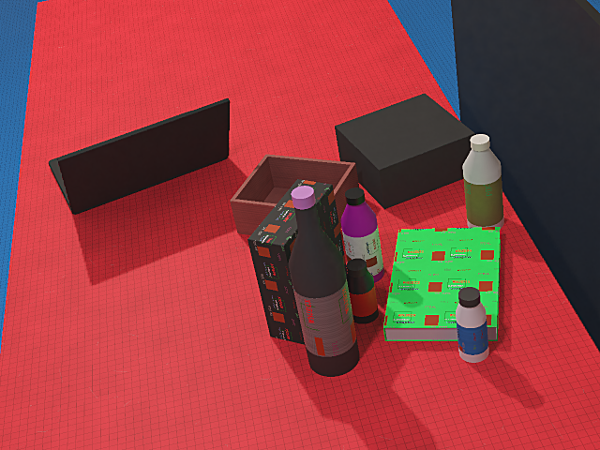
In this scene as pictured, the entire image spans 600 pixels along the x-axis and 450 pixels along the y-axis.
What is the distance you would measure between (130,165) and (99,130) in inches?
13.80

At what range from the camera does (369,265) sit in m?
1.66

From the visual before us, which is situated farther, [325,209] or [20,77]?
[20,77]

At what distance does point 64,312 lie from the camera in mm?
1751

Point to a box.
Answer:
[405,149]

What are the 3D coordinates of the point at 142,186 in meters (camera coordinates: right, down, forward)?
(-0.302, -0.074, 2.009)

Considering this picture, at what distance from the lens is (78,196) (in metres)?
1.94

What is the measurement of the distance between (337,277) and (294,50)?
1078mm

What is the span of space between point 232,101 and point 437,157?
588mm

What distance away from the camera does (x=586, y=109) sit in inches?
84.40

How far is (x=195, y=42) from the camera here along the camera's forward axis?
2520 mm

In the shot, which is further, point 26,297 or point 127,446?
point 26,297

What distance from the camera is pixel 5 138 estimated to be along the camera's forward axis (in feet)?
13.64

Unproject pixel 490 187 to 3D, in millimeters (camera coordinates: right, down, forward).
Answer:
(306, -59, 1689)

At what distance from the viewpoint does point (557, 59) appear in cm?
225.5

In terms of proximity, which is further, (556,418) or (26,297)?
(26,297)

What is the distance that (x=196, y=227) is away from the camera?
1891mm

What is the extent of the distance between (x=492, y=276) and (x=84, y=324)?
2.166 feet
